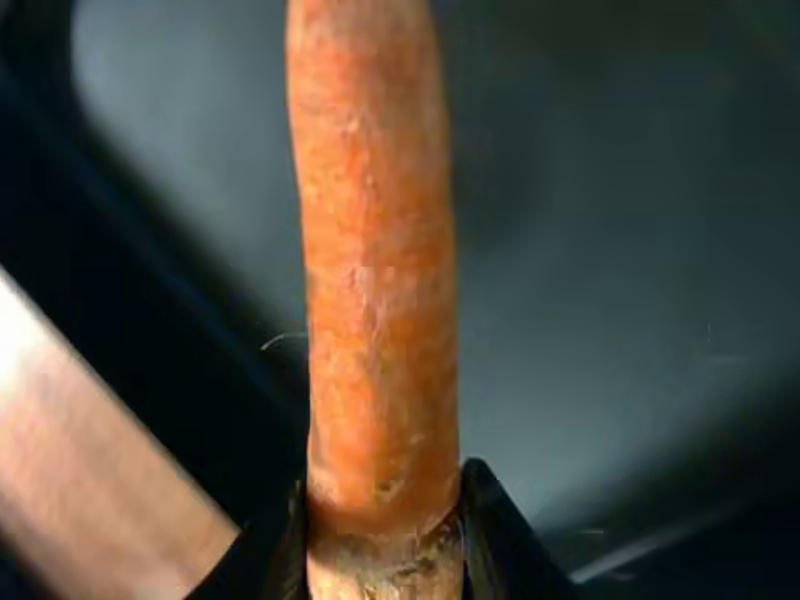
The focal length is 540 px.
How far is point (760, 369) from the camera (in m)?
0.142
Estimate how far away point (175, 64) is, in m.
0.172
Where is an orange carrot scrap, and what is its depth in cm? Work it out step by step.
Position in the image: (375, 317)
Opposite edges: (308, 302), (456, 296)
Apparent size = √((456 − 308)² + (302 − 296)²) = 148 px
Real size ≈ 2.2 cm
Depth = focal length × real size / apparent size = 540 × 2.2 / 148 = 8.0 cm
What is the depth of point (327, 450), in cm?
7.9
